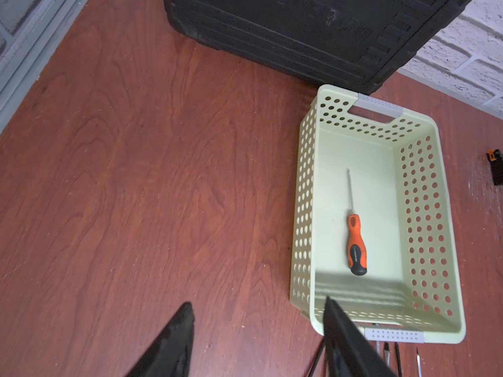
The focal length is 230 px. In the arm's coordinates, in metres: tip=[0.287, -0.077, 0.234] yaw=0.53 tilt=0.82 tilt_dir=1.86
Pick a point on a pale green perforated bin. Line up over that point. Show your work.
Pale green perforated bin: at (401, 302)
Where the gripper would land: (215, 277)
Error right in the picture ≈ 0.284 m
Error up in the picture ≈ -0.039 m
Picture right, in the arm's axes = (cos(yaw), sin(yaw)) = (cos(0.53), sin(0.53)) = (0.863, 0.506)
Picture up, in the arm's axes = (-sin(yaw), cos(yaw)) = (-0.506, 0.863)
Move = error right × picture right + error up × picture up = 0.284 × (0.863, 0.506) + (-0.039) × (-0.506, 0.863) = (0.265, 0.110) m
New position = tip + move = (0.287, -0.077) + (0.265, 0.110) = (0.552, 0.033) m
Distance to move = √(0.265² + 0.110²) = 0.287 m
Lined up already (within 0.02 m)? 0.287 ≥ 0.02, so no
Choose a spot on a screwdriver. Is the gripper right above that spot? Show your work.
Screwdriver: at (355, 242)
Where the gripper would land: (215, 277)
Error right in the picture ≈ 0.202 m
Error up in the picture ≈ 0.042 m
Picture right, in the arm's axes = (cos(yaw), sin(yaw)) = (cos(0.53), sin(0.53)) = (0.863, 0.506)
Picture up, in the arm's axes = (-sin(yaw), cos(yaw)) = (-0.506, 0.863)
Move = error right × picture right + error up × picture up = 0.202 × (0.863, 0.506) + 0.042 × (-0.506, 0.863) = (0.153, 0.138) m
New position = tip + move = (0.287, -0.077) + (0.153, 0.138) = (0.440, 0.061) m
Distance to move = √(0.153² + 0.138²) = 0.206 m
Lined up (within 0.02 m)? 0.206 ≥ 0.02, so no
